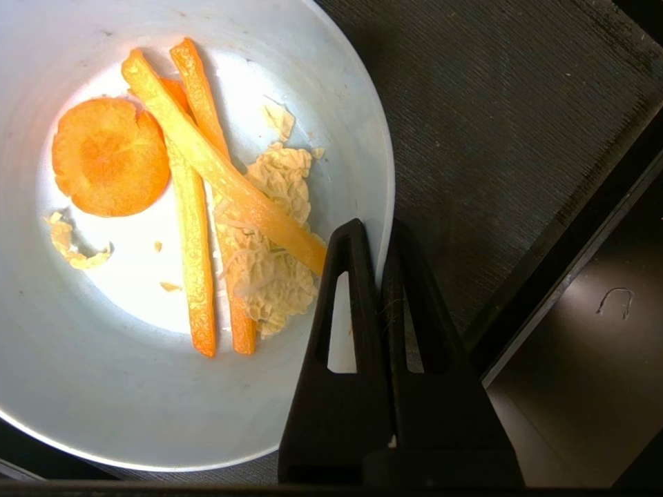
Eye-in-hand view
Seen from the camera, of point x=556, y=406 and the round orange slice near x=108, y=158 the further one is point x=556, y=406.
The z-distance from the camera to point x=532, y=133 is 15 centimetres.
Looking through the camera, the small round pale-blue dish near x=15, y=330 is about 13 centimetres away.
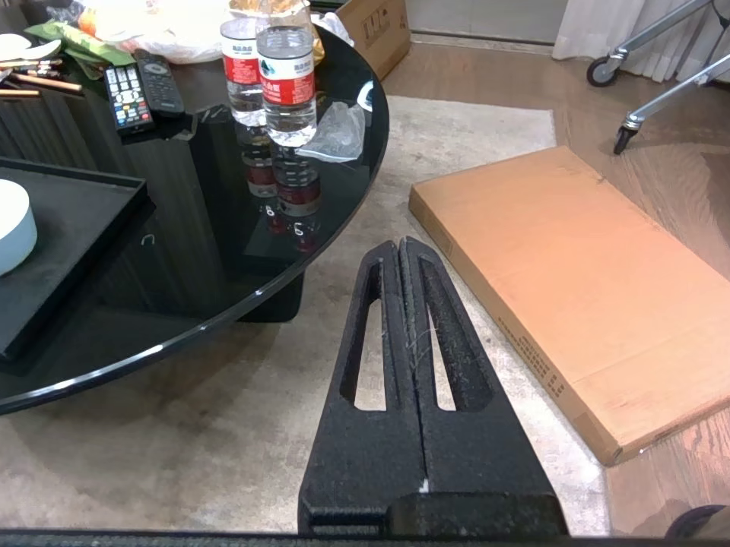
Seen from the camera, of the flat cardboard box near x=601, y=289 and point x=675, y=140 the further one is point x=675, y=140.
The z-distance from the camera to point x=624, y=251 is 108 centimetres.
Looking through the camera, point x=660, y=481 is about 82 centimetres away.
